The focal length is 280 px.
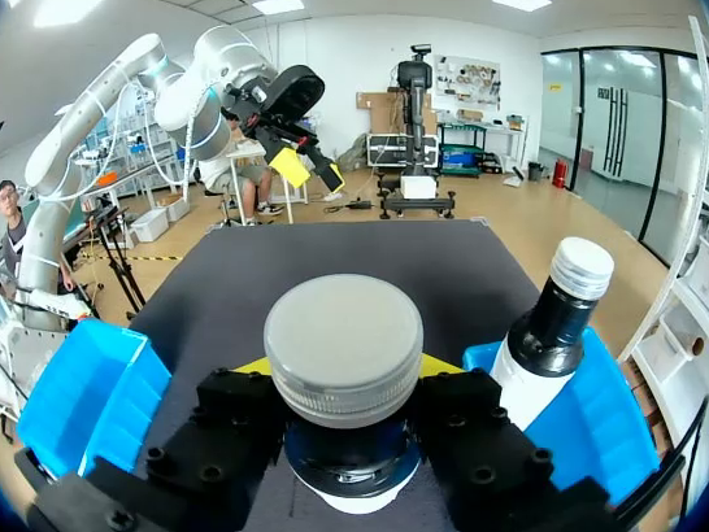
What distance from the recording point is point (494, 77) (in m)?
3.086

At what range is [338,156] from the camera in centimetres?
390.6

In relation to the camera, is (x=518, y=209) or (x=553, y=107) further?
(x=553, y=107)

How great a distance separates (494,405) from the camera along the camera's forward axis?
0.210 ft

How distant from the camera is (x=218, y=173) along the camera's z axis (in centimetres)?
205.0

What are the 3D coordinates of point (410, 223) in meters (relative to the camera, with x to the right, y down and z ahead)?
(0.127, -0.095, 0.605)

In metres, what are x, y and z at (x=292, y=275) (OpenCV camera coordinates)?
(-0.105, 0.017, 0.461)

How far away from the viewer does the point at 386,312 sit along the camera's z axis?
0.068m

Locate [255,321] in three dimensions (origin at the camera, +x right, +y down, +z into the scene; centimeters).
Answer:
(-14.2, 8.0, 37.1)

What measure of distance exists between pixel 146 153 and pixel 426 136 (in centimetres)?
348.6

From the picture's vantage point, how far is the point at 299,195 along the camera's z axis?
9.284 ft

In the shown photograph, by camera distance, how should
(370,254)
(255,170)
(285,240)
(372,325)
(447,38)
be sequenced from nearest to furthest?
1. (372,325)
2. (370,254)
3. (285,240)
4. (255,170)
5. (447,38)

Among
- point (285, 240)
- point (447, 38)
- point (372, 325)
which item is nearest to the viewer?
point (372, 325)

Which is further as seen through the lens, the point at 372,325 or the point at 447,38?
the point at 447,38

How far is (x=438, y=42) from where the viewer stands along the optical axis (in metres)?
2.883

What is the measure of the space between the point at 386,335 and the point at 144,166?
11.006ft

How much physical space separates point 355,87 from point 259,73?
385.0 centimetres

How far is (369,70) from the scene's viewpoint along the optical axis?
3219 millimetres

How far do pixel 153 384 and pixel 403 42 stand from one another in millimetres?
4408

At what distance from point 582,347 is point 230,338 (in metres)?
0.387

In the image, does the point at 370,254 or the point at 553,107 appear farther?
the point at 553,107

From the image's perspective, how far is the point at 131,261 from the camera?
1.974 metres

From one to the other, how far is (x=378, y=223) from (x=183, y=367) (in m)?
0.481
